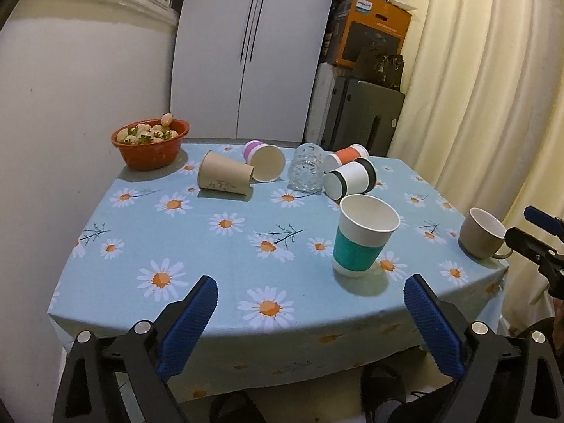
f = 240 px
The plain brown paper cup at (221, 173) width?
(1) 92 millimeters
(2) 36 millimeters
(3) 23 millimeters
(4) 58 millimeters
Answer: 4
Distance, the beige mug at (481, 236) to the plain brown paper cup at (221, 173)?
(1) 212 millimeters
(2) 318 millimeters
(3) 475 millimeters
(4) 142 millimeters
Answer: 3
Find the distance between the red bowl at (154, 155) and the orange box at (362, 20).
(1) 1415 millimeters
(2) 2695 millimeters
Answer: 1
